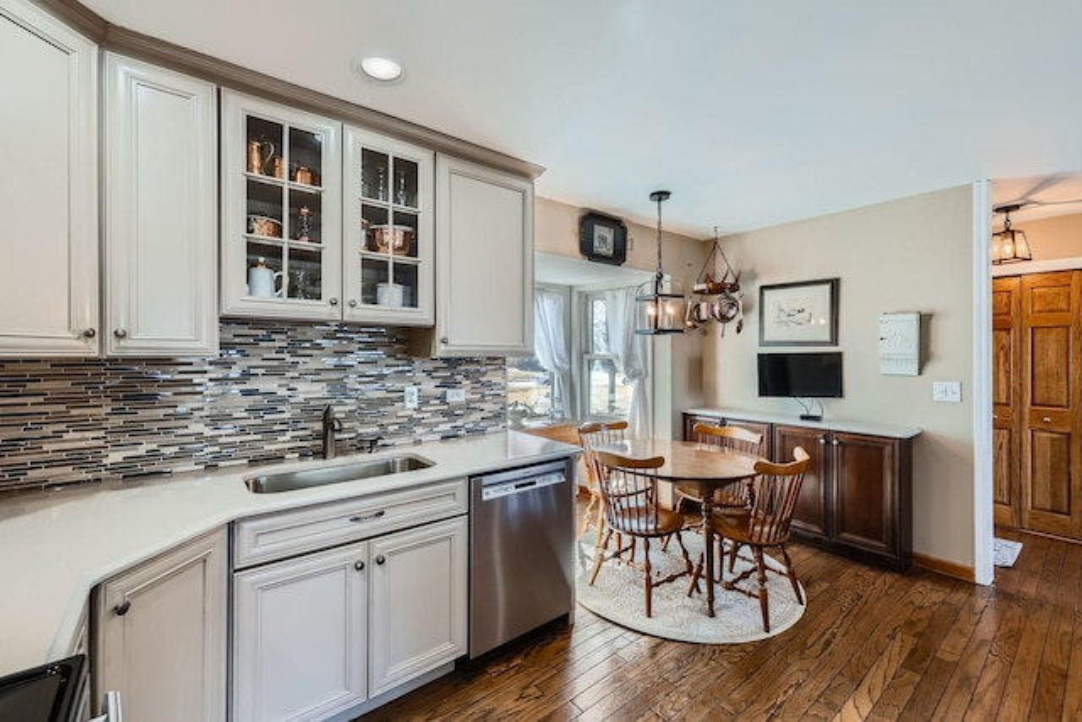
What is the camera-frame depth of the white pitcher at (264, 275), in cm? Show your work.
Edges: (264, 257), (264, 298)
Actual size across the view: about 16.3 cm
Size in pixels = 298 - 257 = 41 px
Focal length: about 490 px
Distance = focal length * actual size / size in pixels = 490 * 16.3 / 41 = 194.8 cm
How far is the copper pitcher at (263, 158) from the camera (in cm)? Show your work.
Edges: (261, 141), (261, 174)
Actual size across the view: about 13.2 cm
Size in pixels = 174 - 141 = 33 px
Distance = focal length * actual size / size in pixels = 490 * 13.2 / 33 = 196.0 cm
